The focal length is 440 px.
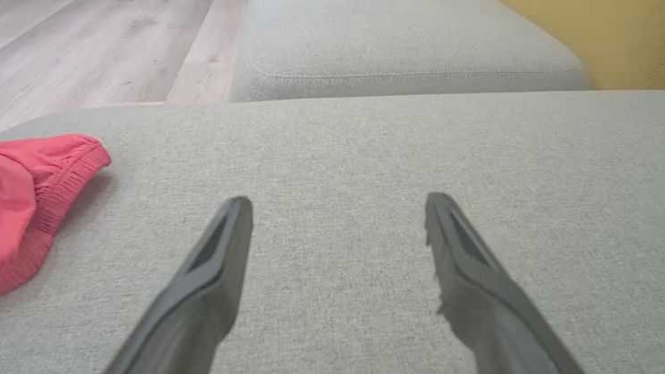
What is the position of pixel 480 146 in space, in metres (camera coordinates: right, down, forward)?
(0.123, -0.034, 0.365)

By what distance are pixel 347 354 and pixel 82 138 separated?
250 millimetres

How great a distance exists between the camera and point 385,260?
0.863 feet

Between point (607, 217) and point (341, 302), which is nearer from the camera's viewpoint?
point (341, 302)

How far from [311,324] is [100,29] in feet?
6.64

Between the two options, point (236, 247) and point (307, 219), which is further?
point (307, 219)

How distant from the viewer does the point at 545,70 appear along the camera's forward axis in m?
0.65

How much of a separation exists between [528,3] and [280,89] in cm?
60.5

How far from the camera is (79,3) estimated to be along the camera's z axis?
2173mm

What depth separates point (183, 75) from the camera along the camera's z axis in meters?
1.46

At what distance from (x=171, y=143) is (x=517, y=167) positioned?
288 millimetres

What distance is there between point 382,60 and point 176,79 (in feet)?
3.25

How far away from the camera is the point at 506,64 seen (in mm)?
645

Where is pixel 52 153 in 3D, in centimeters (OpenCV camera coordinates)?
(-20.1, -2.4, 31.3)

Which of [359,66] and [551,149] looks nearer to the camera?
[551,149]

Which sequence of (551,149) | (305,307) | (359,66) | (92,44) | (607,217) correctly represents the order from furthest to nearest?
1. (92,44)
2. (359,66)
3. (551,149)
4. (607,217)
5. (305,307)

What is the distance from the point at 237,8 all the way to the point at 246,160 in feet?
6.58

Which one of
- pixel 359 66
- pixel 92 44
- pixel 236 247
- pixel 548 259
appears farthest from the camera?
pixel 92 44

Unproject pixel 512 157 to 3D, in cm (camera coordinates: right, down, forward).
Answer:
(14.4, -2.4, 34.9)

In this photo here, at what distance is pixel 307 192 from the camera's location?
31.4 cm

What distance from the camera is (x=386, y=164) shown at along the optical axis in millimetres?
342

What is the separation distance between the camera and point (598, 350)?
0.22 metres

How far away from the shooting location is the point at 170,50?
1638 millimetres
